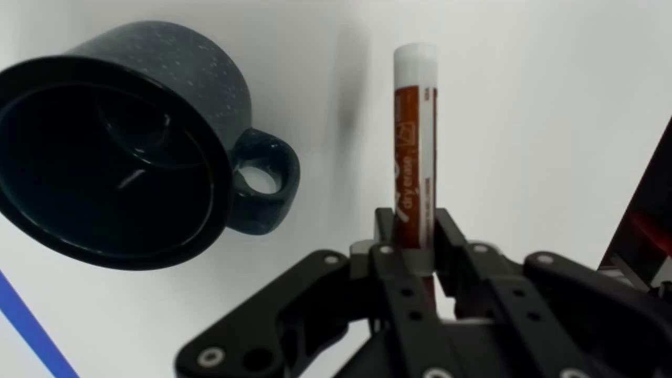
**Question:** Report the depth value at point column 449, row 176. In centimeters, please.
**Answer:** ~27.1 cm

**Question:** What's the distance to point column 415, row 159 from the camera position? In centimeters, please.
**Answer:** ~14.9 cm

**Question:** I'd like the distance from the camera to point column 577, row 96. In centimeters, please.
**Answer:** ~24.3 cm

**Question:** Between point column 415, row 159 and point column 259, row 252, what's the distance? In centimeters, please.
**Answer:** ~18.8 cm

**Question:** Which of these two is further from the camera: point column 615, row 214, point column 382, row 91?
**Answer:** point column 615, row 214

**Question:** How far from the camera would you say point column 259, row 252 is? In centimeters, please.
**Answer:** ~30.2 cm

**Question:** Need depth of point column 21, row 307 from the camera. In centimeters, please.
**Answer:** ~32.4 cm

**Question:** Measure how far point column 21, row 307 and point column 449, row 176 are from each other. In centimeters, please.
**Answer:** ~36.4 cm

